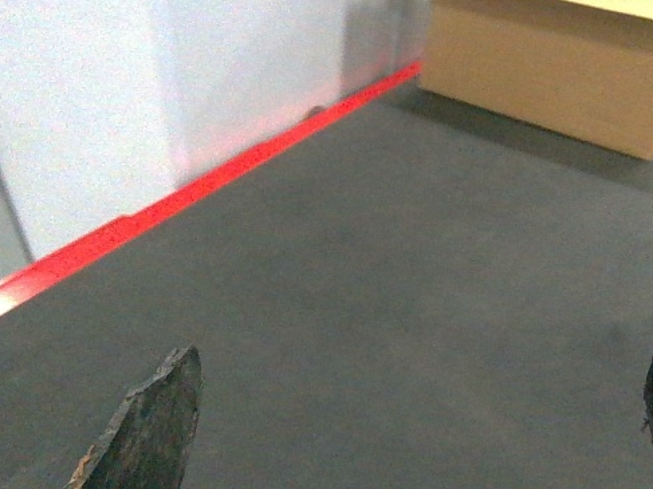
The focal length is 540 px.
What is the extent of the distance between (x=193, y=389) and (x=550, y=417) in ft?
1.446

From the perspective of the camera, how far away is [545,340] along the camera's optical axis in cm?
53.8

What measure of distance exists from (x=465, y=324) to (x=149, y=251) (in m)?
0.369

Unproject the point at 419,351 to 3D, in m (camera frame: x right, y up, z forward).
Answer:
(0.090, -0.105, 0.522)

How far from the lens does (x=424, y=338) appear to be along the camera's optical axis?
538mm

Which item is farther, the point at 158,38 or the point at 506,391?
the point at 158,38

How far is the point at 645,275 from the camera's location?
62.9 cm

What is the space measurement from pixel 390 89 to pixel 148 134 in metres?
0.536

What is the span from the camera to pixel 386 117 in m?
0.980

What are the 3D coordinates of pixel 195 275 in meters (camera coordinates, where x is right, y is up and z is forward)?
(-0.144, -0.034, 0.614)

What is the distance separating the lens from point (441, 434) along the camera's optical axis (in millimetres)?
446

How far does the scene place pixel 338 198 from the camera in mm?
749

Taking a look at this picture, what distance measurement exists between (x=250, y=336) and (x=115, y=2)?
422 millimetres

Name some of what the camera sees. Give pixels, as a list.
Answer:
- carton [563, 38]

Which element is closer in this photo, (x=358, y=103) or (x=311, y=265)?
(x=311, y=265)

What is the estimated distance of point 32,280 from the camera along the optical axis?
23.64 inches

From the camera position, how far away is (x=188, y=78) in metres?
0.732

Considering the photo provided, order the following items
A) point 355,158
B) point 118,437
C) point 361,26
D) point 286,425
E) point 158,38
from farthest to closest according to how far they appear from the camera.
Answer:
point 361,26
point 355,158
point 158,38
point 286,425
point 118,437
